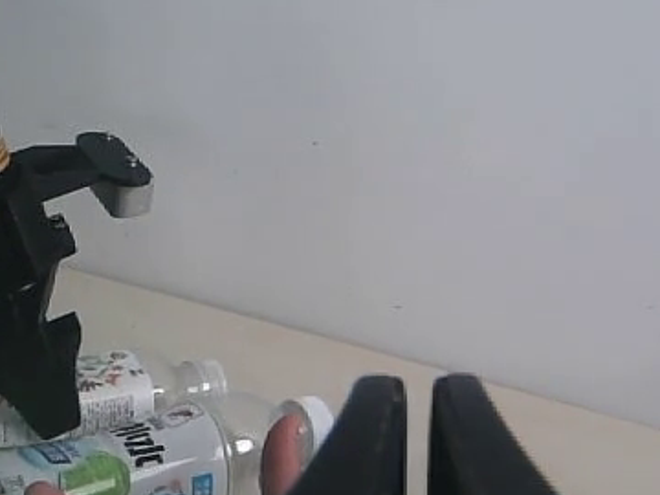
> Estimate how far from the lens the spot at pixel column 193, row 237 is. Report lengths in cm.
Approximately 79.1 cm.
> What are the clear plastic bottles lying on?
A pale, light-coloured surface.
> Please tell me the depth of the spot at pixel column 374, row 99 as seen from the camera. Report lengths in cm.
Around 69.7 cm.
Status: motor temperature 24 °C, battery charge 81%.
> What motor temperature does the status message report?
The motor temperature is reported as 24 °C.
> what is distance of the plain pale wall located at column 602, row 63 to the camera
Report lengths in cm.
63.3 cm or so.
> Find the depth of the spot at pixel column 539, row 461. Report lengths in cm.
Its depth is about 65.5 cm.
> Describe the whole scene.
A pale surface meets a plain, light grey wall that fills most of the view. On the left, a black mechanical device stands by clear plastic bottles with printed labels, and what look like fingertips are near them. Two dark, blurry gripper jaws reach in from the bottom edge.
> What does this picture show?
Clear plastic bottles with printed labels lie on a pale surface beside a black mechanical device, with dark gripper jaws at the bottom edge.
